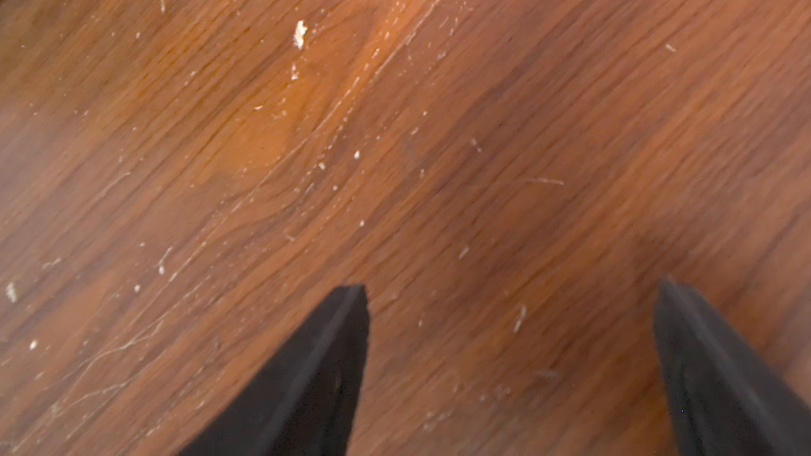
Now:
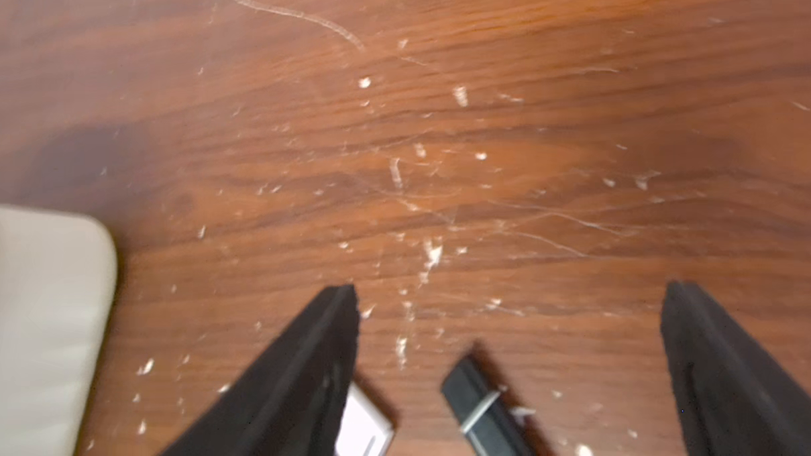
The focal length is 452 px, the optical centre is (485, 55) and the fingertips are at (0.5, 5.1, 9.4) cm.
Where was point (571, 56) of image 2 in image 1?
[95, 183]
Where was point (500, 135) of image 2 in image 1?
[46, 309]
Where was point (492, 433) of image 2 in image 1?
out of view
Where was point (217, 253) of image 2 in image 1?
out of view
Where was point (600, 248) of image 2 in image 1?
[137, 364]
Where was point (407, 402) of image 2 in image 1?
out of view
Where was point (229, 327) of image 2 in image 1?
out of view
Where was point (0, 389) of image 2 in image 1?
out of view
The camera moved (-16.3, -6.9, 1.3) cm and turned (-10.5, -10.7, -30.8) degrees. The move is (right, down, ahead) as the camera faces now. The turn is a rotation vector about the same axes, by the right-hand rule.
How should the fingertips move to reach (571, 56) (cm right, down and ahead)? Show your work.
Same point in image 1: (95, 183)
Lens distortion: small
Without the rotation = (95, 183) rotated by (10.5, 10.7, 30.8) degrees = (230, -78)
Parallax in x = 230 - 571 = -341 px
Pixels from centre = 230 - 485 = -255 px
Depth = (focal length * move right - pixels from centre * move ahead) / parallax = (452 * (-16.3) - (-255) * 1.3) / (-341) = (-7367.6 - (-331.5)) / (-341) = -7036.1 / (-341) = 20.6 cm
Right of the camera = (x - centre x) * depth / focal length = (571 - 485) * 20.6 / 452 = 3.9 cm
Down from the camera = (y - centre y) * depth / focal length = (56 - 55) * 20.6 / 452 = 0.0 cm
Offset = (right, down, depth) - fingertips = (3.9, 0.0, 20.6) - (0.5, 5.1, 9.4) = (3.4, -5.1, 11.2) cm
Between the fingers? no
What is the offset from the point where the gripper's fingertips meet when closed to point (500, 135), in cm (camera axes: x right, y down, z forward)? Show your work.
Same point in image 1: (46, 309)
Lens distortion: small
Without the rotation = (46, 309) rotated by (10.5, 10.7, 30.8) degrees = (161, -4)
Parallax in x = 161 - 500 = -339 px
Pixels from centre = 161 - 485 = -324 px
Depth = (focal length * move right - pixels from centre * move ahead) / parallax = (452 * (-16.3) - (-324) * 1.3) / (-339) = (-7367.6 - (-421.2)) / (-339) = -6946.4 / (-339) = 20.5 cm
Right of the camera ≈ 0.7 cm
Down from the camera ≈ 3.4 cm
Offset = (right, down, depth) - fingertips = (0.7, 3.4, 20.5) - (0.5, 5.1, 9.4) = (0.2, -1.7, 11.1) cm
Between the fingers? no
